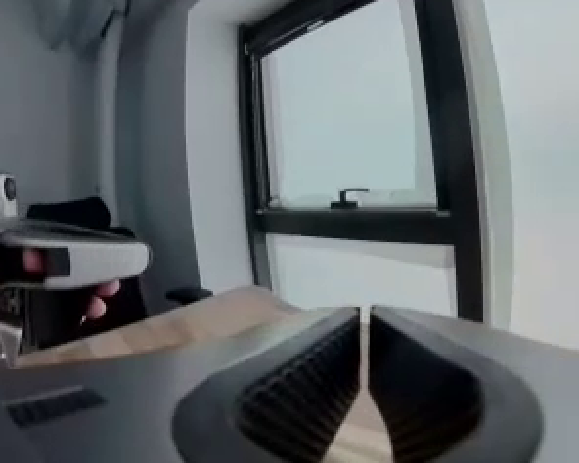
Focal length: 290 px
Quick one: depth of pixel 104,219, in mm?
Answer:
It's 1242 millimetres away.
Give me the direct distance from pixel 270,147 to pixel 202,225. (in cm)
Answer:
Around 44.2 centimetres, point to point.
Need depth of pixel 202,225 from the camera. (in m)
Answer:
It's about 1.206 metres away.
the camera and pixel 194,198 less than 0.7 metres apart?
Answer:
no
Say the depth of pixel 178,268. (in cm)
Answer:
Roughly 136.0 centimetres from the viewpoint.
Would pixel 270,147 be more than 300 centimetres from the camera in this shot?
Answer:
no
